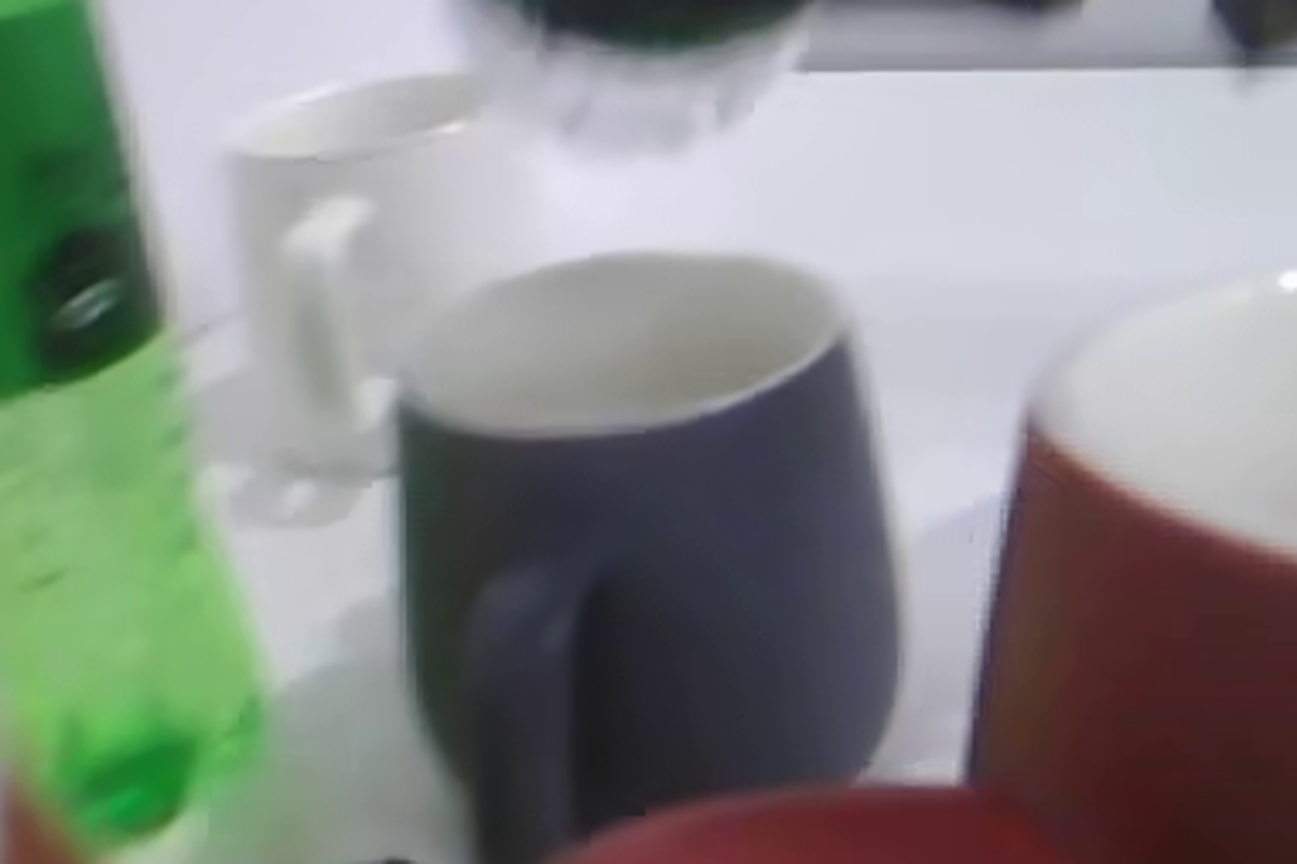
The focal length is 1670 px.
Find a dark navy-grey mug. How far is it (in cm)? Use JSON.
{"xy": [650, 554], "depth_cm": 25.5}
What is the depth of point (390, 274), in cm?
41.7
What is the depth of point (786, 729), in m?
0.27
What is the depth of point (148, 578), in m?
0.31
